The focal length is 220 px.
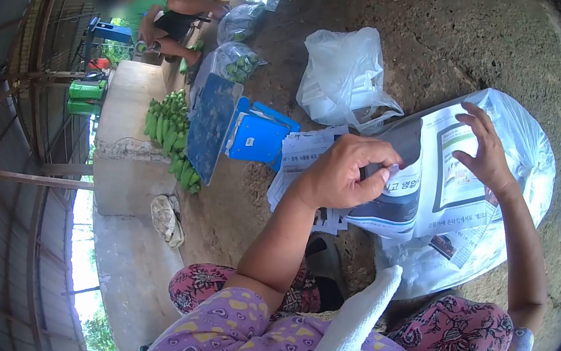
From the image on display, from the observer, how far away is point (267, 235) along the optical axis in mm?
301

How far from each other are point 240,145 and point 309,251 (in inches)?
15.26

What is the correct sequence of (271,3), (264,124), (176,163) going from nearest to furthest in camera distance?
1. (264,124)
2. (271,3)
3. (176,163)

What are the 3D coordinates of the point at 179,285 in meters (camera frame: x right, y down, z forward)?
(-0.191, 0.211, 0.347)

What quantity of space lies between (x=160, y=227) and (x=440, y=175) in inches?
73.19

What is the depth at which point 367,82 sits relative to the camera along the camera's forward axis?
1.712 ft

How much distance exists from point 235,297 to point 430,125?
40.5 centimetres

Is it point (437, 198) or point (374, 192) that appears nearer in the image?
point (374, 192)

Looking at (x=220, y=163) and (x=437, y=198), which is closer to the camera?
(x=437, y=198)

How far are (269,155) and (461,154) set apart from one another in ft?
1.925

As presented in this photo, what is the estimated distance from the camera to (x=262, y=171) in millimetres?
858

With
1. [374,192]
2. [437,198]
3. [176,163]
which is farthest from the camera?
[176,163]

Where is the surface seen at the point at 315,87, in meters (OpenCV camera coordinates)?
(0.108, -0.267, 0.625)

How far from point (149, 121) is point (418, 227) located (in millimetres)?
1467

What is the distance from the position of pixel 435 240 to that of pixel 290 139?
54.4cm

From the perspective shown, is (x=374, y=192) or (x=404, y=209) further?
(x=404, y=209)

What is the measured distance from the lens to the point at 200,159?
2.086ft

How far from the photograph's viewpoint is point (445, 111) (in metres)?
0.317

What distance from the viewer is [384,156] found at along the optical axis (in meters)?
0.202

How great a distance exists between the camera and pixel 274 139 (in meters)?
0.719

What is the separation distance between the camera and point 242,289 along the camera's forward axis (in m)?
0.276

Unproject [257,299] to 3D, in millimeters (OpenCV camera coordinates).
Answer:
(-31, 172, 269)

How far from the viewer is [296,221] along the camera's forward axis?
0.267m
